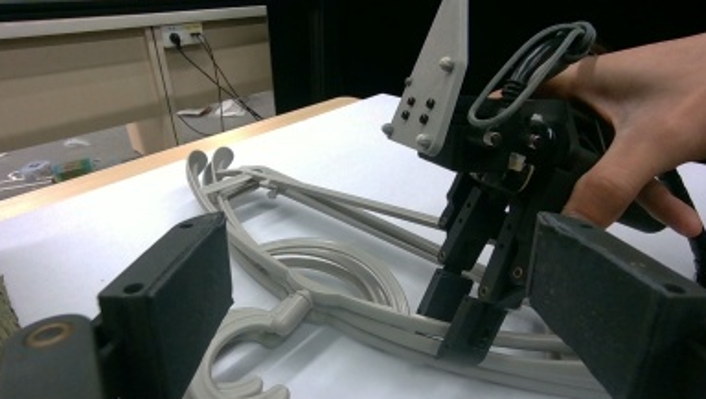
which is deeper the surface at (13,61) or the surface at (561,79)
The surface at (13,61).

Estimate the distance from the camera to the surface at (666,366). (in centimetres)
Approximately 6.6 cm.

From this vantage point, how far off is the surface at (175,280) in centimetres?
Approximately 7.3 cm.

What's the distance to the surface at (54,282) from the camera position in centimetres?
Approximately 30.4 cm.

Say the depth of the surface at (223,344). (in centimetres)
Approximately 24.3 cm.

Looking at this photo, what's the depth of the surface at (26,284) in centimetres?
Approximately 30.1 cm.

